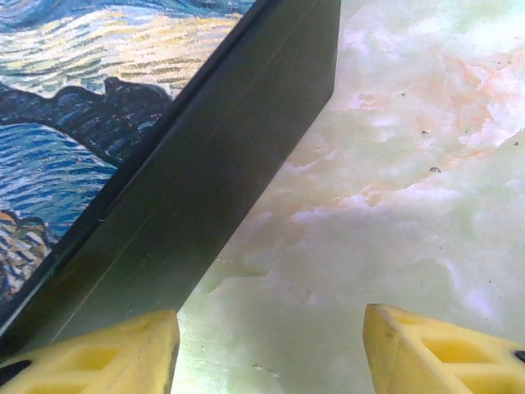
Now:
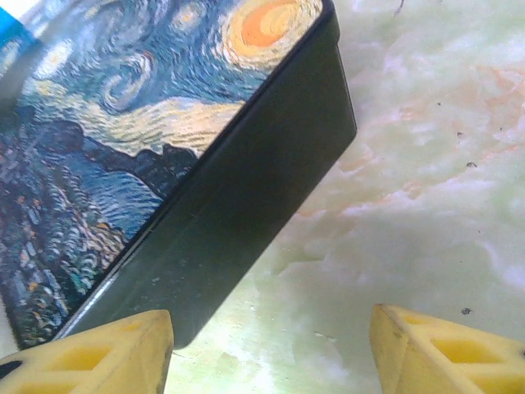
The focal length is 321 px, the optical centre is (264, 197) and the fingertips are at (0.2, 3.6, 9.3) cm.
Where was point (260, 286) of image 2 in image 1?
[187, 306]
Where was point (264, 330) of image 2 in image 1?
[192, 363]
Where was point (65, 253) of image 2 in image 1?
out of view
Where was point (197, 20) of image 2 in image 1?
out of view
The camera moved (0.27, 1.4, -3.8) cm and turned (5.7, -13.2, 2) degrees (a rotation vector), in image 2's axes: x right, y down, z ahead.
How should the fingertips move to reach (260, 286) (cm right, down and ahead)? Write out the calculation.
Match in image 1: (187, 306)
Lens distortion: small
Corrected for the turn = (187, 306) rotated by (-5.7, 13.2, -2) degrees = (265, 341)
Parallax in y = 341 − 286 = 55 px
Pixels from centre = 341 − 197 = 144 px
Depth = (focal length × move down − pixels from centre × move ahead) ÷ parallax = (321 × 1.4 − 144 × (-3.8)) ÷ 55 = (449.4 − (-547.2)) ÷ 55 = 996.6 ÷ 55 = 18.1 cm
Right of the camera = (x − centre x) × depth ÷ focal length = (260 − 264) × 18.1 ÷ 321 = -0.2 cm
Down from the camera = (y − centre y) × depth ÷ focal length = (286 − 197) × 18.1 ÷ 321 = 5.0 cm
Offset = (right, down, depth) − fingertips = (-0.2, 5.0, 18.1) − (0.2, 3.6, 9.3) = (-0.4, 1.4, 8.8) cm
Between the fingers? no
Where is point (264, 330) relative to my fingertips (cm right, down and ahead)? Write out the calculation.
Match in image 1: (192, 363)
Lens distortion: small
Corrected for the turn = (192, 363) rotated by (-5.7, 13.2, -2) degrees = (272, 403)
Parallax in y = 403 − 330 = 73 px
Pixels from centre = 403 − 197 = 206 px
Depth = (focal length × move down − pixels from centre × move ahead) ÷ parallax = (321 × 1.4 − 206 × (-3.8)) ÷ 73 = (449.4 − (-782.8)) ÷ 73 = 1232.2 ÷ 73 = 16.9 cm
Right of the camera = (x − centre x) × depth ÷ focal length = (264 − 264) × 16.9 ÷ 321 = 0.0 cm
Down from the camera = (y − centre y) × depth ÷ focal length = (330 − 197) × 16.9 ÷ 321 = 7.0 cm
Offset = (right, down, depth) − fingertips = (0.0, 7.0, 16.9) − (0.2, 3.6, 9.3) = (-0.2, 3.4, 7.6) cm
Between the fingers? no
